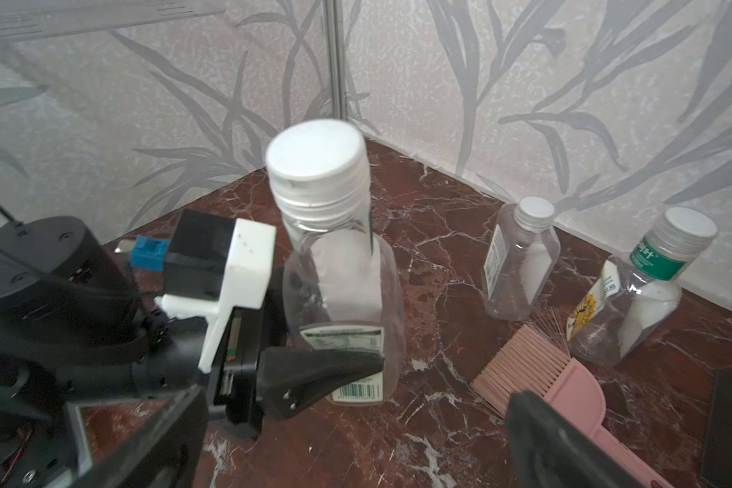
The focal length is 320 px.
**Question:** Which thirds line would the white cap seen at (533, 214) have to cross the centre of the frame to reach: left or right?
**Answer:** Left.

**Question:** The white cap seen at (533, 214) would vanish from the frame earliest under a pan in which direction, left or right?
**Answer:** Left.

